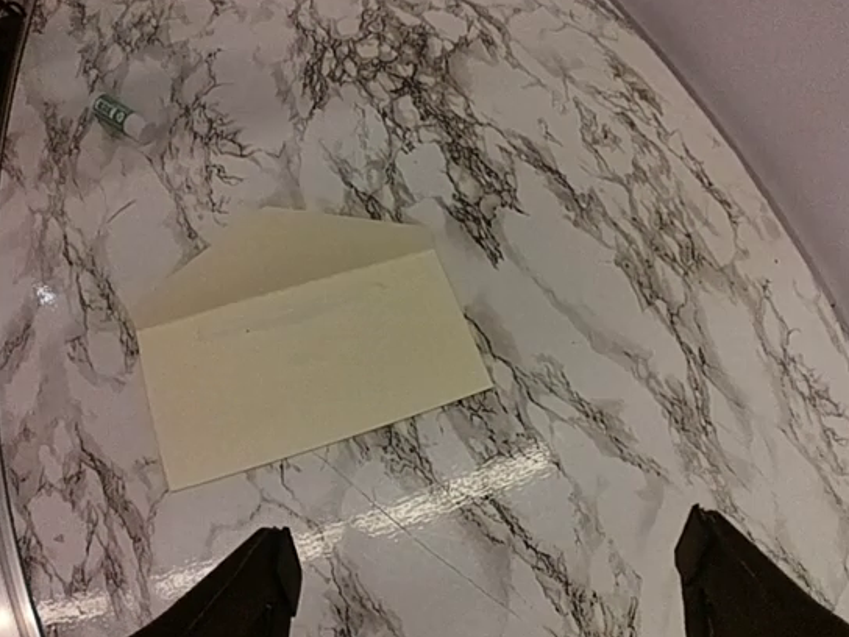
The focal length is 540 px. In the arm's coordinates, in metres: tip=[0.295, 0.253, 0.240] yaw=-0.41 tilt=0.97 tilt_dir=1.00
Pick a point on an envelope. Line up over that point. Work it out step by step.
Envelope: pixel (316, 330)
Spot straight below the gripper: (389, 555)
Gap right in the image ≈ -0.054 m
Gap up in the image ≈ 0.140 m
Image right, in the arm's axes = (cos(yaw), sin(yaw)) = (cos(-0.41), sin(-0.41)) = (0.917, -0.399)
Image up, in the arm's axes = (-sin(yaw), cos(yaw)) = (0.399, 0.917)
Move = gap right * image right + gap up * image up = -0.054 * (0.917, -0.399) + 0.140 * (0.399, 0.917) = (0.006, 0.150) m
Target = tip + move = (0.295, 0.253) + (0.006, 0.150) = (0.301, 0.403) m
Distance to move = sqrt(0.006^2 + 0.150^2) = 0.150 m
Lined up before the move (within 0.02 m)? 0.150 >= 0.02, so no
